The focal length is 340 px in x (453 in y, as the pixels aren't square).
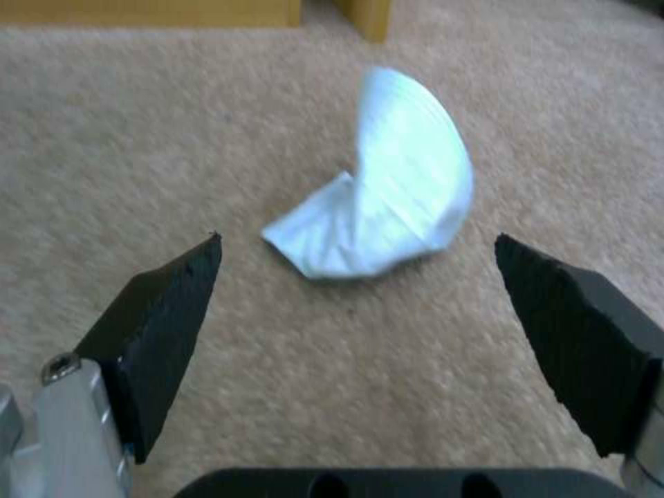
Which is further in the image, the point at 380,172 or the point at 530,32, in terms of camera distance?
the point at 530,32

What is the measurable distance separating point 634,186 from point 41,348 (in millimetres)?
444

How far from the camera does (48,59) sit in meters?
0.301

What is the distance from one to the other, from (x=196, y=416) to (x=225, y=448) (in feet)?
0.057

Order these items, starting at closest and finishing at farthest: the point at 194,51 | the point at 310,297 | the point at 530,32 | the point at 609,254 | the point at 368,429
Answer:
the point at 368,429
the point at 310,297
the point at 609,254
the point at 194,51
the point at 530,32

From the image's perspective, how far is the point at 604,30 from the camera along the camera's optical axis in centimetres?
64.1

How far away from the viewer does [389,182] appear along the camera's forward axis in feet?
0.602

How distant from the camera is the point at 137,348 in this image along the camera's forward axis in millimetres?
74

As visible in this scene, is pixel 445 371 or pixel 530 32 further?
pixel 530 32

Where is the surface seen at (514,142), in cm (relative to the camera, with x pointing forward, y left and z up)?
(32.4, -17.6, 7.7)

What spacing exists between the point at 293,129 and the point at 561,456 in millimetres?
244

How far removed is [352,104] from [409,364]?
217mm

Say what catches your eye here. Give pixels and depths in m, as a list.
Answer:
- pale crumpled tissue (387, 186): 0.183 m

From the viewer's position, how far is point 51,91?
0.273 meters

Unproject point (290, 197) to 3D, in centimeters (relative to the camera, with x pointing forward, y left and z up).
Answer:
(23.5, 3.0, 2.7)

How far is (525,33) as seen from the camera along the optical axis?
55.8cm

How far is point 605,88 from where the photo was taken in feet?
1.467

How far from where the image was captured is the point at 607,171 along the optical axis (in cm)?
31.4
